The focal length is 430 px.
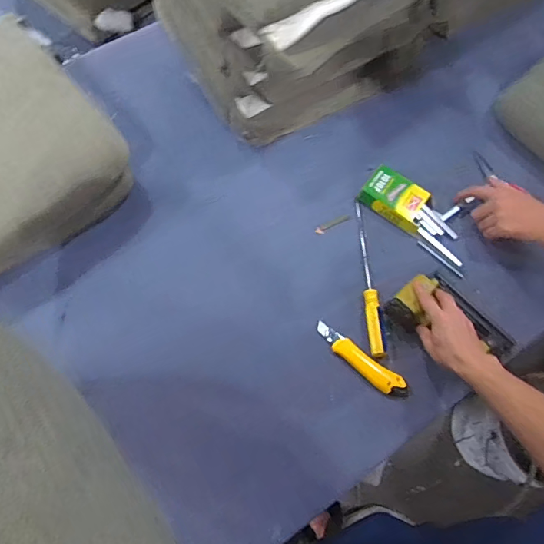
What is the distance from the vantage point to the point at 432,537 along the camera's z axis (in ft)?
1.56

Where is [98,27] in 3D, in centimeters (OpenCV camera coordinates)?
(-44.0, -62.1, 109.3)

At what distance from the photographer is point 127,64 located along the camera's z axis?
0.96 m

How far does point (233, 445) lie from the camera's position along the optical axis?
678mm

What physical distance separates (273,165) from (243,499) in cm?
59.4

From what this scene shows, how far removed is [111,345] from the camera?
70.7 centimetres

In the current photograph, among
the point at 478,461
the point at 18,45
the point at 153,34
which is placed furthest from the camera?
the point at 478,461

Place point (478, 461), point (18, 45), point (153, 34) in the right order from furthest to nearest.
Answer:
point (478, 461)
point (153, 34)
point (18, 45)

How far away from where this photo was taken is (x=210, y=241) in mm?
778

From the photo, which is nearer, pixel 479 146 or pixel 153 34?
pixel 479 146

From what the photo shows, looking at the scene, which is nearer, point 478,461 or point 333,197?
point 333,197

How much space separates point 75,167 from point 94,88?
32.6 centimetres

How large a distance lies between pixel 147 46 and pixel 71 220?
1.675 feet

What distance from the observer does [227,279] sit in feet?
2.45

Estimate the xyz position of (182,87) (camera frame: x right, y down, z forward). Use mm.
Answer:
(-188, -386, 904)

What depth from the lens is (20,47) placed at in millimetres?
789

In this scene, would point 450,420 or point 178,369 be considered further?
point 450,420

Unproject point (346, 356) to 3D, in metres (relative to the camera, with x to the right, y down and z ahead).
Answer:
(0.121, 0.138, 0.704)

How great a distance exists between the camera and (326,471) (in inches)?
26.02

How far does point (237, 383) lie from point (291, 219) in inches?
12.52

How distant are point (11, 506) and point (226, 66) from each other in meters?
0.71

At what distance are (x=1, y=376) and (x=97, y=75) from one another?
0.76 meters

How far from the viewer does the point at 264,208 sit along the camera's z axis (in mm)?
819
